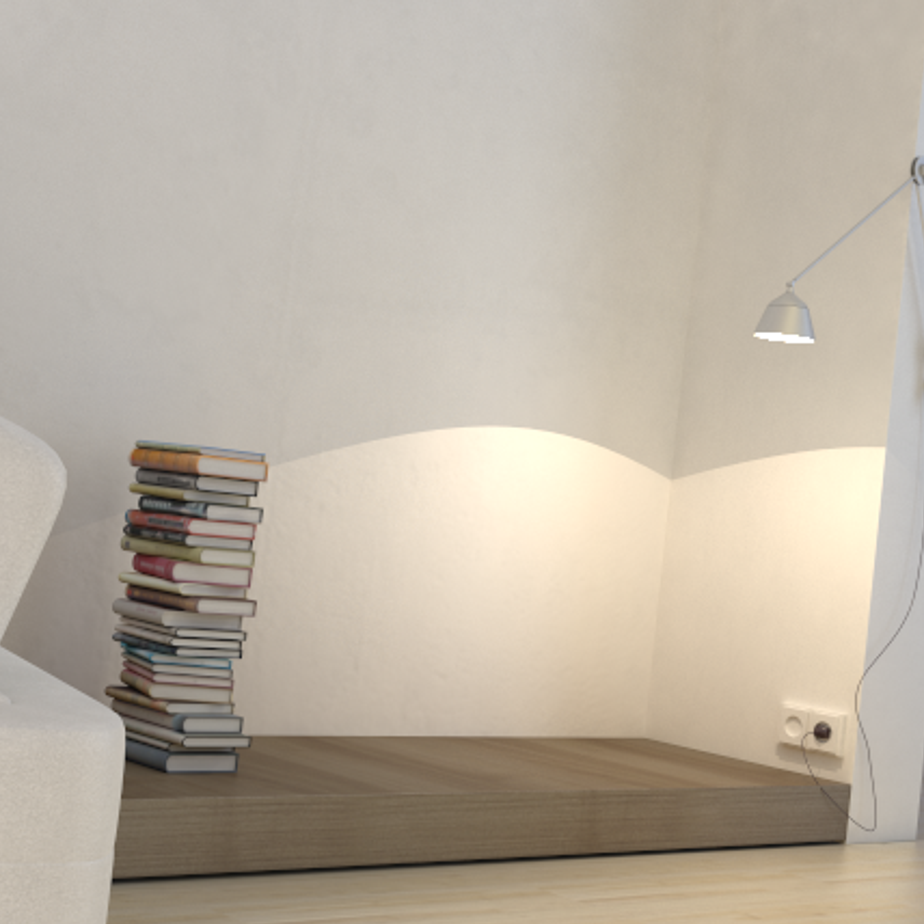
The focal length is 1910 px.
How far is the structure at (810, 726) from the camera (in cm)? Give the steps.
Opposite edges: (780, 722), (848, 736)
Real size ~ 19.2 cm
Size in the image = sqrt((848 - 780)**2 + (736 - 722)**2) = 69 px
Distance from the camera = focal length * real size / size in the image = 1910 * 19.2 / 69 = 531.5 cm
